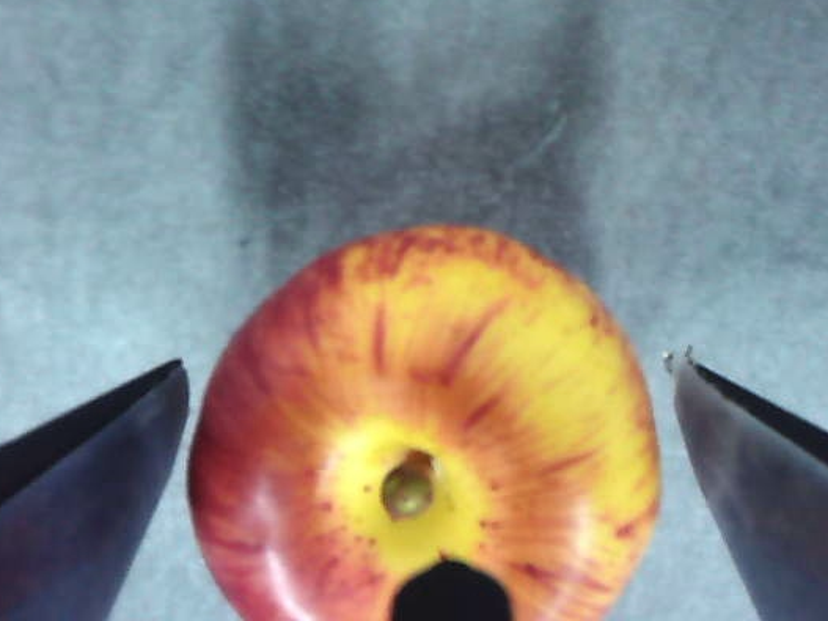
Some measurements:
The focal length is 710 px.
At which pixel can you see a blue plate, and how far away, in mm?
This image doesn't seem to have a blue plate in it.
